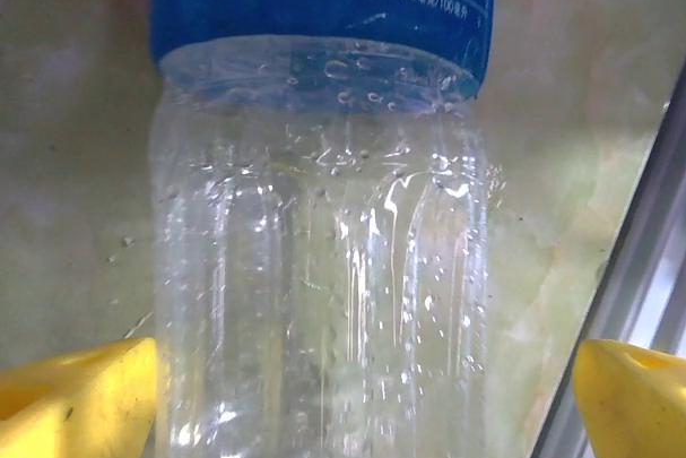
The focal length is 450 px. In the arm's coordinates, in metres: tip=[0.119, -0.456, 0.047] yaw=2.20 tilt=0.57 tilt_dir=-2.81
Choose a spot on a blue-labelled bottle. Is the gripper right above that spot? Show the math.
Blue-labelled bottle: pixel (322, 262)
Where the gripper would land: (352, 310)
Error right in the picture ≈ -0.008 m
Error up in the picture ≈ 0.013 m
Picture right, in the arm's axes = (cos(yaw), sin(yaw)) = (cos(2.20), sin(2.20)) = (-0.589, 0.808)
Picture up, in the arm's axes = (-sin(yaw), cos(yaw)) = (-0.808, -0.589)
Move = error right · picture right + error up · picture up = -0.008 · (-0.589, 0.808) + 0.013 · (-0.808, -0.589) = (-0.006, -0.014) m
New position = tip + move = (0.119, -0.456) + (-0.006, -0.014) = (0.113, -0.470) m
Distance to move = √((-0.006)² + (-0.014)²) = 0.015 m
Lined up (within 0.02 m)? 0.015 < 0.02, so yes
